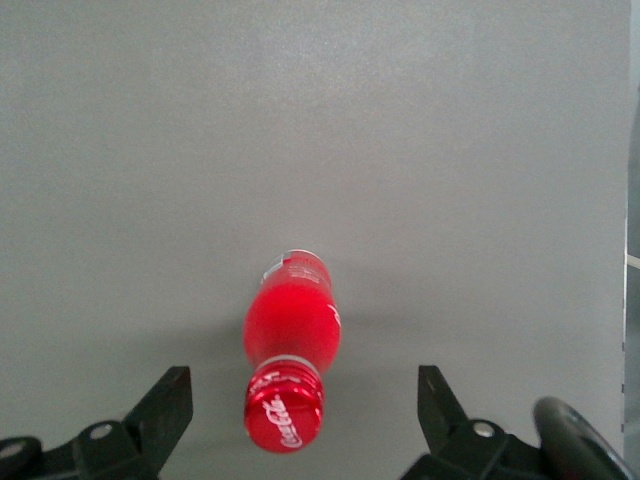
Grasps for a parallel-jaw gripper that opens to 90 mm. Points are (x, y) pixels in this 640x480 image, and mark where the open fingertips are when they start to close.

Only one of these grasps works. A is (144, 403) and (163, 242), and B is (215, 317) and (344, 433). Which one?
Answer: B

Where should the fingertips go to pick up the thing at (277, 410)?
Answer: [[223, 373], [345, 378]]

